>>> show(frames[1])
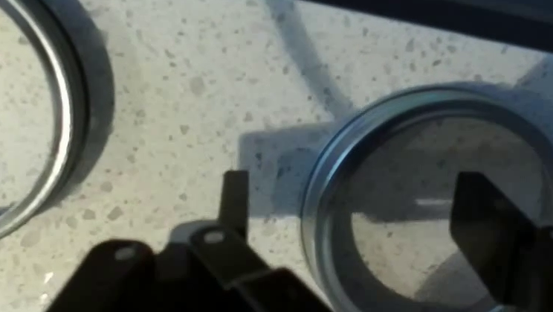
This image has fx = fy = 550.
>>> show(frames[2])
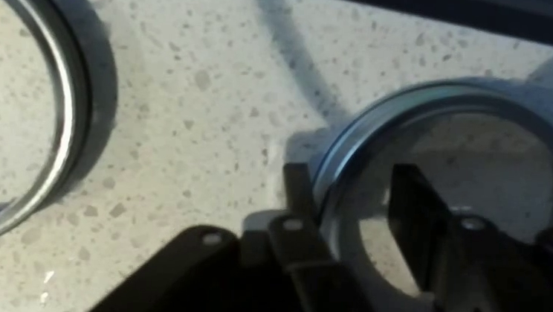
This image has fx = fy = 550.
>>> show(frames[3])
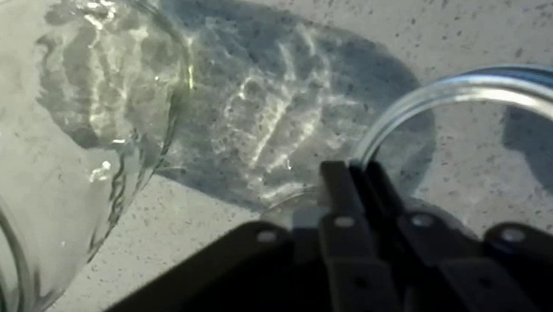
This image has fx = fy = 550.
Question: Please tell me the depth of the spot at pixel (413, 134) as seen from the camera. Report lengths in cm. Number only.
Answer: 27.0

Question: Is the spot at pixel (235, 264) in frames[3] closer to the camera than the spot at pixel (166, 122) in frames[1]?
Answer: yep

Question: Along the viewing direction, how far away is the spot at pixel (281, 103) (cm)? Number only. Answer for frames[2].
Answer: 17.0

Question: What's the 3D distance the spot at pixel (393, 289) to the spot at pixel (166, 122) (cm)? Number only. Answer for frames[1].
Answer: 10.1

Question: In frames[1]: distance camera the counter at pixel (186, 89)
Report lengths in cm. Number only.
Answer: 16.7

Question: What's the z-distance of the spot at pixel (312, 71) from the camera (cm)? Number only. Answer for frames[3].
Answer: 26.3

